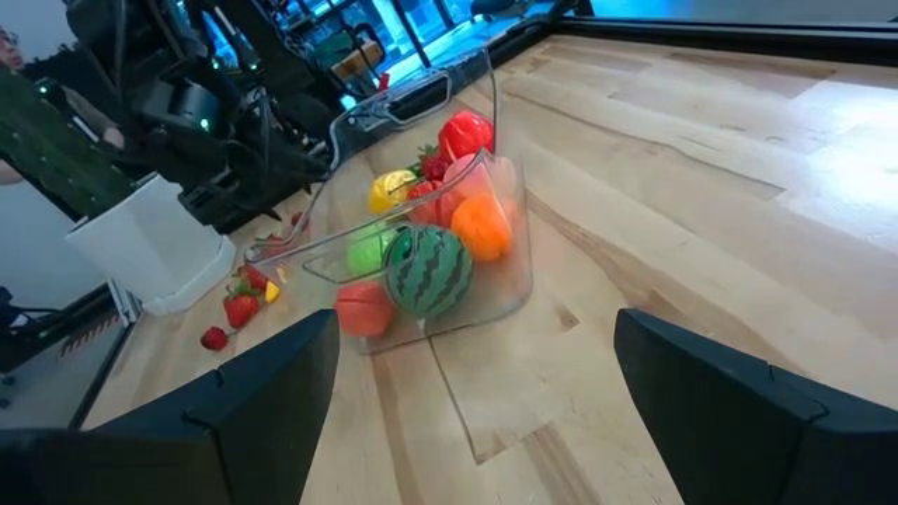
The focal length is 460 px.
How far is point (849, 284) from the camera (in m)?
0.211
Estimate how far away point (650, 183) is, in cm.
33.1
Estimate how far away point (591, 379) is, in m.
0.236
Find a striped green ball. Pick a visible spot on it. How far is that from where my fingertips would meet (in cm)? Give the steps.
Where the fingertips would meet: at (492, 330), depth: about 10.9 cm
Striped green ball: at (431, 264), depth: about 28.9 cm
Forward = object depth - fingertip depth = 28.9 - 10.9 = 18.0 cm
Right of the fingertips: about -2.1 cm
Down from the fingertips: about -1.1 cm
Distance = sqrt(forward^2 + right^2 + down^2) = sqrt(18.0^2 + (-2.1)^2 + (-1.1)^2) = 18.2 cm
